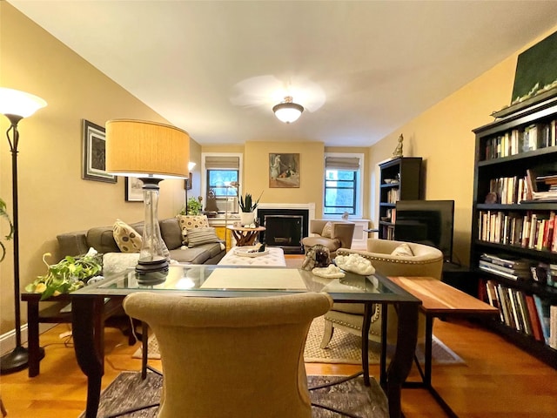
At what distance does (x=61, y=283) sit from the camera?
5.21 ft

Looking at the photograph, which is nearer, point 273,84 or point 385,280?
point 385,280

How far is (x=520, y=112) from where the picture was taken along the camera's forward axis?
192cm

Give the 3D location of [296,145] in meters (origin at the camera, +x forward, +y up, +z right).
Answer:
(5.59, 1.38, 0.39)

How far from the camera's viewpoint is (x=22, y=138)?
1.92 metres

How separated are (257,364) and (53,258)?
2345mm

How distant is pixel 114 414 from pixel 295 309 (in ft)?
4.53

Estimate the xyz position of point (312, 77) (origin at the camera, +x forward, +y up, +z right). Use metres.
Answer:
(2.67, 1.38, 0.35)

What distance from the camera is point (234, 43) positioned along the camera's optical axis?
2145mm

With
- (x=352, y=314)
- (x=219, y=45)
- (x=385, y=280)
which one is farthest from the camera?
(x=219, y=45)

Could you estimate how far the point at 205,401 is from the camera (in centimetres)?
74

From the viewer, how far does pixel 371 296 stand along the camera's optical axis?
3.40 feet

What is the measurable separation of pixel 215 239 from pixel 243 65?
2486mm

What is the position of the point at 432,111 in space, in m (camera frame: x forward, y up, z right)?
(3.49, 1.34, 2.10)

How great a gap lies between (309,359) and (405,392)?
0.62 meters

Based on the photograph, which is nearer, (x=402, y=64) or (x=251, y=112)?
(x=402, y=64)

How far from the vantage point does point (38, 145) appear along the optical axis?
80.7 inches

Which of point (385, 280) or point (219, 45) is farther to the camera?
point (219, 45)

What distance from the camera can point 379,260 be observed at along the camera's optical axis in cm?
168

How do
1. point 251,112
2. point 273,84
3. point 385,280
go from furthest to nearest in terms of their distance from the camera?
1. point 251,112
2. point 273,84
3. point 385,280

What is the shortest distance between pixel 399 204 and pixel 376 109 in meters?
1.41

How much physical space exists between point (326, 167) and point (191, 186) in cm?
307

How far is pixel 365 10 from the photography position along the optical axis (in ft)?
5.81
